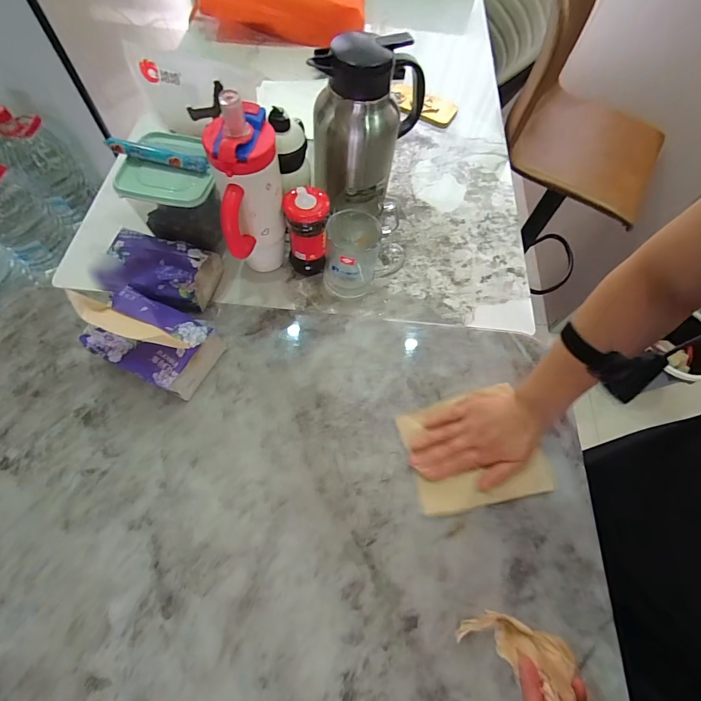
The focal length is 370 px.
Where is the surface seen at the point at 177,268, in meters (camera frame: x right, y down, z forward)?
(-0.258, -0.123, 0.546)

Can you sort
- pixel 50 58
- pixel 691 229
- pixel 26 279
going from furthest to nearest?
pixel 26 279 → pixel 50 58 → pixel 691 229

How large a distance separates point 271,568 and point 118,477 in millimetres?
227

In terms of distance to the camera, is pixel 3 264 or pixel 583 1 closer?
pixel 583 1

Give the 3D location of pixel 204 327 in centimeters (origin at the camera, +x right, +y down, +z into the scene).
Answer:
(-19.6, -3.1, 49.1)

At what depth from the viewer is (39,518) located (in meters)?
0.446

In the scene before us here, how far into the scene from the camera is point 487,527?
0.476 m

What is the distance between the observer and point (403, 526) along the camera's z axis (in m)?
0.470

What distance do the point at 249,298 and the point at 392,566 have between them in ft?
1.427

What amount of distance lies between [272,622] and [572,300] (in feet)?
4.392

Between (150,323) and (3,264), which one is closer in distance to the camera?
(150,323)

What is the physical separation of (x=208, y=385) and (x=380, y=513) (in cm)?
29.7

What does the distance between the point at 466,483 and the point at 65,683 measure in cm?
49.8

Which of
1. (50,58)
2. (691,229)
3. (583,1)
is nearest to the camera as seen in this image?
(691,229)

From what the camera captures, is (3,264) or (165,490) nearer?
(165,490)

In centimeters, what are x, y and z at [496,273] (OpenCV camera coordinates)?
(26.4, -13.9, 66.2)

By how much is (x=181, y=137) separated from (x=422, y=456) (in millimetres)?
581

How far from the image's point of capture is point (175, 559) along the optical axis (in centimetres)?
43.9

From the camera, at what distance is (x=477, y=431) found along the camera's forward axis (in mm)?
499

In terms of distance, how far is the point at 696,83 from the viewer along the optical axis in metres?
1.311

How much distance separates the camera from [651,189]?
1065mm

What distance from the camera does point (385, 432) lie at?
517 millimetres

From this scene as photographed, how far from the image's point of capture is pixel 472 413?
1.682 feet
